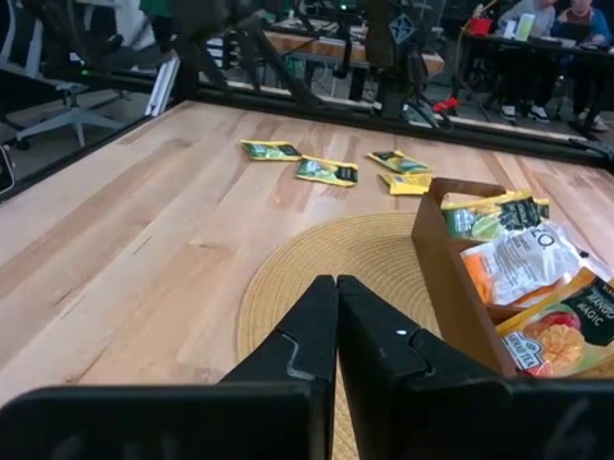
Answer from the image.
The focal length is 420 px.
range the surface at (453, 125) to the surface at (484, 49) - 321.1 cm.
the surface at (165, 206) → the surface at (183, 147) length - 16.5 cm.
the surface at (453, 125) depth value - 70.9 cm.
extra depth of the surface at (484, 49) over the surface at (49, 288) - 308.7 cm.
camera proximity the surface at (534, 41) vs the surface at (233, 202) - The surface at (233, 202).
distance from the surface at (49, 288) to the surface at (534, 41) - 377.4 cm.
